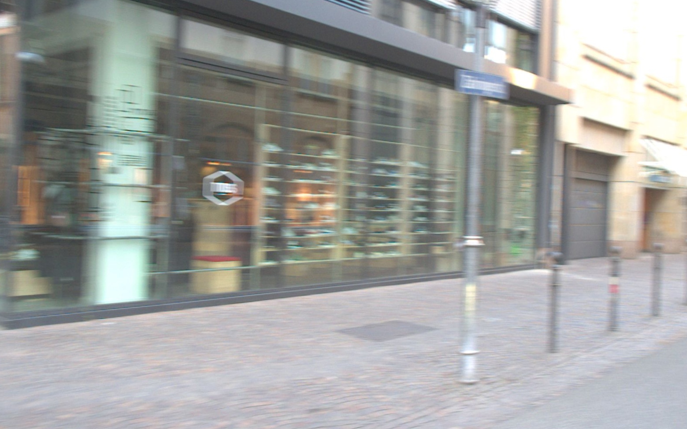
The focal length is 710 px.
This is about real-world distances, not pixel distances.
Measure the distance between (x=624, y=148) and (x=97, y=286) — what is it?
59.8ft

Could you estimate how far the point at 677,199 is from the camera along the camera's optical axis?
87.8 ft

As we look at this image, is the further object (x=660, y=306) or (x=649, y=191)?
(x=649, y=191)

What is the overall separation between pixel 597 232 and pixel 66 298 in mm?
17576

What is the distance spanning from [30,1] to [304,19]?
3.87 meters

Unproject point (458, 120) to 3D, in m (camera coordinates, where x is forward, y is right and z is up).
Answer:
(14.93, 2.41, 1.88)

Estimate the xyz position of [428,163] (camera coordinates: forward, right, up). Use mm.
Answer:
(13690, 1636, 931)

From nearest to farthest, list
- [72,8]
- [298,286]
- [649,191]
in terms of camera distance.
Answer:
1. [72,8]
2. [298,286]
3. [649,191]

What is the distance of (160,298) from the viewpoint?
8.90 meters

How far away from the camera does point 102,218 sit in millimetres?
8740

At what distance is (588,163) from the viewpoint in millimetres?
21346

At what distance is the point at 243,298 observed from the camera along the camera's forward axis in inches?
390

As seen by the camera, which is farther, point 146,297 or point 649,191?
point 649,191

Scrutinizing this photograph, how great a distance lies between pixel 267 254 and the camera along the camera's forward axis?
41.4ft

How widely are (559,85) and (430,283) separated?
607cm

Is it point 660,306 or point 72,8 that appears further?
point 660,306

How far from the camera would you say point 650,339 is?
879 centimetres

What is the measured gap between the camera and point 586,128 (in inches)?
789

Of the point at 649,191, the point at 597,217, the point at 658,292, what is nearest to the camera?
the point at 658,292

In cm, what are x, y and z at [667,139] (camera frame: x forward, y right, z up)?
(2545, 1148, 255)

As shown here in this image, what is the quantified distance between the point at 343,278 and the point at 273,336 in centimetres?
401

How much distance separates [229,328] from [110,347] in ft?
5.25

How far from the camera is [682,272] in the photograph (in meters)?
17.6
